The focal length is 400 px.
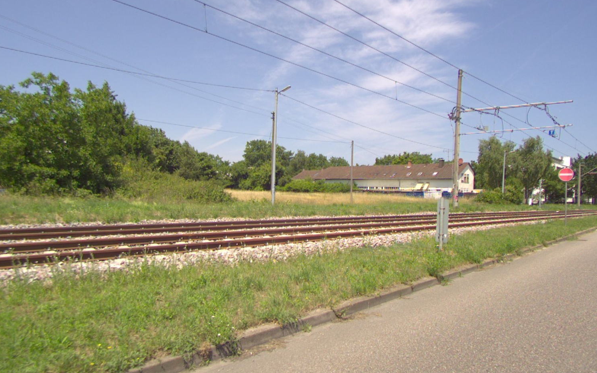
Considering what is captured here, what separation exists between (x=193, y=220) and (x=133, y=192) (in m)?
16.9

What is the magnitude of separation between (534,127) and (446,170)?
1781 inches

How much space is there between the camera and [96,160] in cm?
2979

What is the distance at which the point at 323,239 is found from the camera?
978 centimetres

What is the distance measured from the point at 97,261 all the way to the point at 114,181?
30.3 m

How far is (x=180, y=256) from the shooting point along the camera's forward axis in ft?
21.3

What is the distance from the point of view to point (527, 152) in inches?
3001

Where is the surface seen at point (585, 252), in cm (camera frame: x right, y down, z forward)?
(814, 181, 1185)

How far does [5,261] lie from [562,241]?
645 inches

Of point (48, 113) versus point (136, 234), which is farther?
point (48, 113)

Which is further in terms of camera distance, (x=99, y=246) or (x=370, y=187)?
(x=370, y=187)

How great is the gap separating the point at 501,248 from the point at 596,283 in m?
2.89

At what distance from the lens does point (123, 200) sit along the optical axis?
2261 centimetres

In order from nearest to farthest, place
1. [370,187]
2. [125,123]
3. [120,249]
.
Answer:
[120,249]
[125,123]
[370,187]

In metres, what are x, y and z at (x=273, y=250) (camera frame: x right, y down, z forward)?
(-0.46, 1.15, 7.30)

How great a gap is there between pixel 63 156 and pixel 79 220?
1762 cm

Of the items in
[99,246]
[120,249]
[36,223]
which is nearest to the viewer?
[120,249]

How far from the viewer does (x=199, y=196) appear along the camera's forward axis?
27489 mm

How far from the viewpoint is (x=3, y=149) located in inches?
917

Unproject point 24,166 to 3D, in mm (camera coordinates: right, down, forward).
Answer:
(-17050, -1212, 23654)

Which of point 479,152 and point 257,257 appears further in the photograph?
point 479,152

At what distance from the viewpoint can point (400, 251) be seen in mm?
8990

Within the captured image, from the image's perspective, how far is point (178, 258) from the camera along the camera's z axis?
588 centimetres
